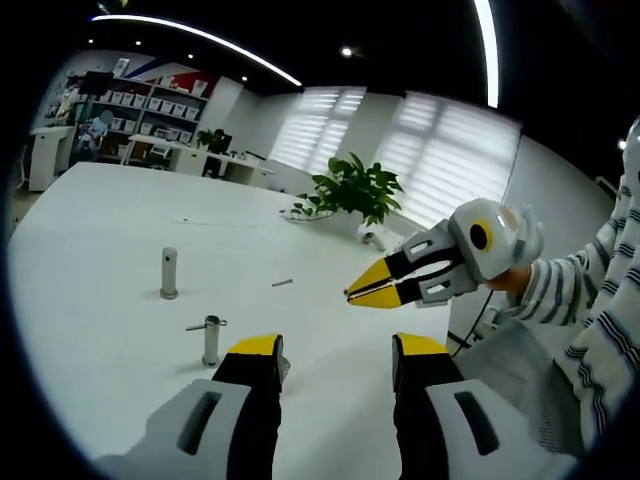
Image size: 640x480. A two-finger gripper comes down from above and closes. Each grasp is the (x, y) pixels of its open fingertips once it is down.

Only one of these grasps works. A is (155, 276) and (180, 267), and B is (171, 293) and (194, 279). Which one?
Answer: A

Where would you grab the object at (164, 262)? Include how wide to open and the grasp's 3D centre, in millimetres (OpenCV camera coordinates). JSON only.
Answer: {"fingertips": [[152, 279], [183, 265]], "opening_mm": 56, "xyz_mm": [-204, 33, 200]}

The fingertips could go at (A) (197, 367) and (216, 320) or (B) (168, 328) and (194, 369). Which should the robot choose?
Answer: A

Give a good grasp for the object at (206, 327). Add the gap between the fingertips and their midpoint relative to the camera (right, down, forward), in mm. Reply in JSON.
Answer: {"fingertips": [[200, 356], [221, 332]], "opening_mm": 40, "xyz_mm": [-112, 90, 154]}

